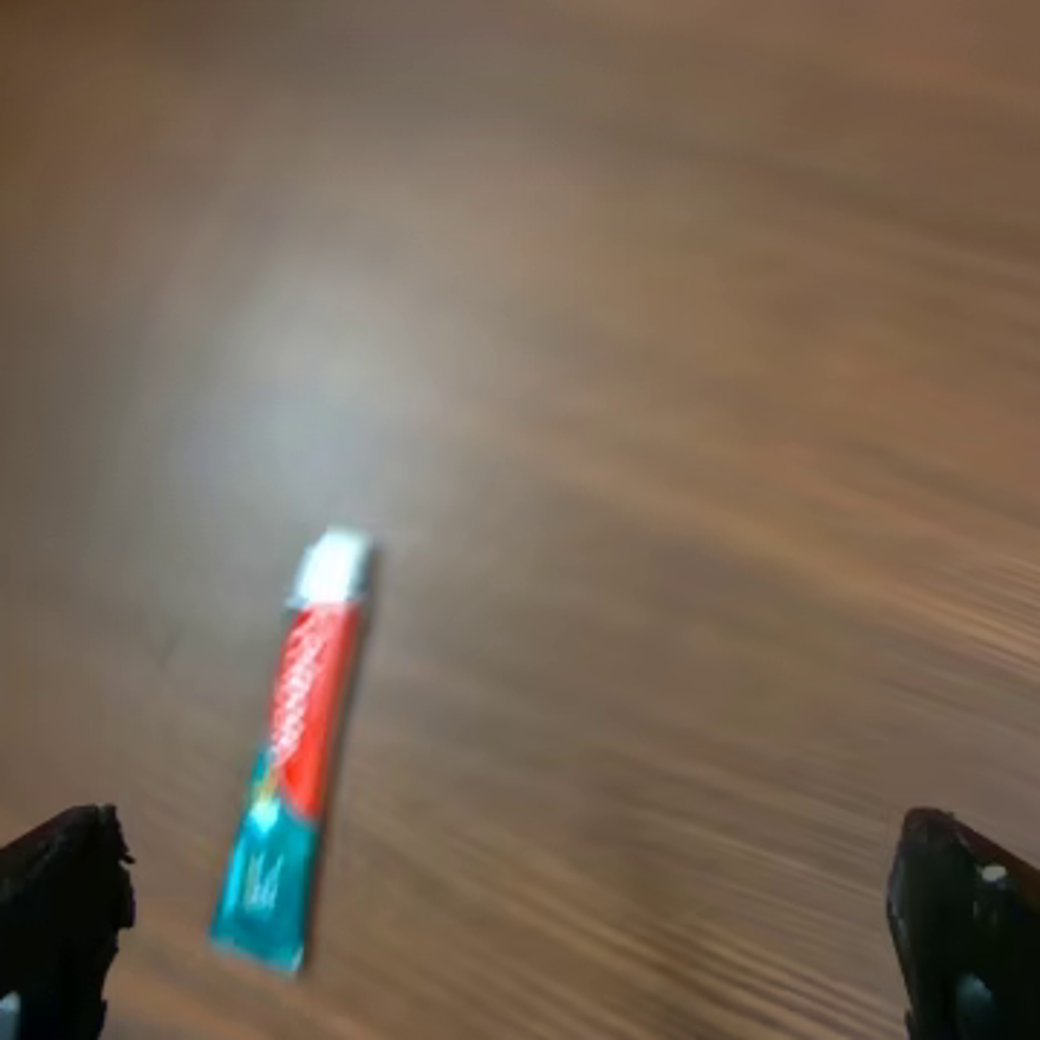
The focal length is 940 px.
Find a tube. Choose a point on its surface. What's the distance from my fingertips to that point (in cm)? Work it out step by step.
Where the fingertips would meet: at (502, 855), depth ~ 9.5 cm
Tube: at (296, 758), depth ~ 32.2 cm
Forward = object depth - fingertip depth = 32.2 - 9.5 = 22.7 cm
Right of the fingertips ~ -7.3 cm
Down from the fingertips ~ 4.7 cm
Straight-line distance = sqrt(forward**2 + right**2 + down**2) = sqrt(22.7**2 + (-7.3)**2 + 4.7**2) = 24.3 cm
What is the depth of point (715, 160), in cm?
34.0
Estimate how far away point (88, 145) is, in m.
0.353
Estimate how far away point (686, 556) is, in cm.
32.5
